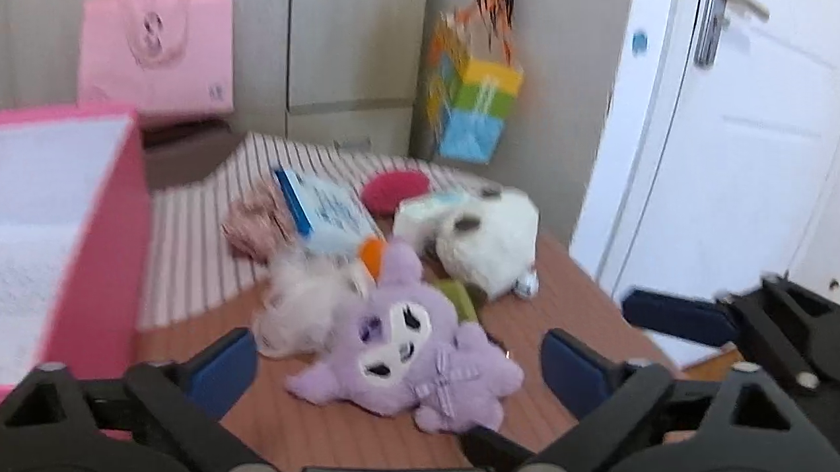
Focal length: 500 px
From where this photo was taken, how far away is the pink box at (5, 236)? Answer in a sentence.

The photo places the pink box at (5, 236) at a depth of 337 millimeters.

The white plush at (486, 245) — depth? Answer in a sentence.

Looking through the camera, the white plush at (486, 245) is about 346 millimeters away.

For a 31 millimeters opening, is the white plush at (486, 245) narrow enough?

no

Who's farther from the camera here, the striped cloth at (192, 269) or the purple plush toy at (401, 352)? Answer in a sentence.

Of the striped cloth at (192, 269) and the purple plush toy at (401, 352), the one with the larger depth is the striped cloth.

